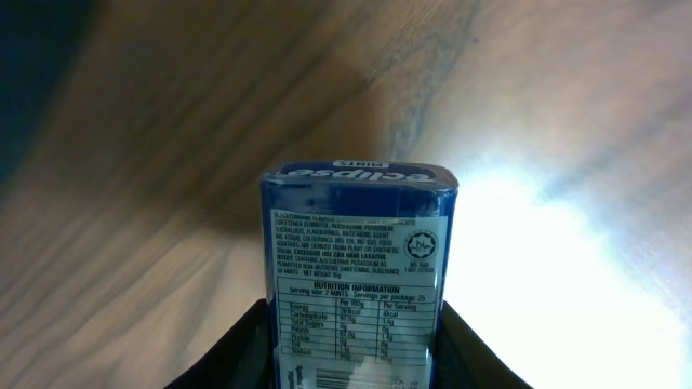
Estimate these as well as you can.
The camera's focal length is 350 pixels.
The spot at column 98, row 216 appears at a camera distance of 13 cm.
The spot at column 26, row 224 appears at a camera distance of 13 cm.
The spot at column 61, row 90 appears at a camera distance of 11 cm.
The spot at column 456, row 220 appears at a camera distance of 12 cm.
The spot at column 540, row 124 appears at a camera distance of 11 cm.
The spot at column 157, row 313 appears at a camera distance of 14 cm.
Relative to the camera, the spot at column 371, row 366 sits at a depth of 8 cm.
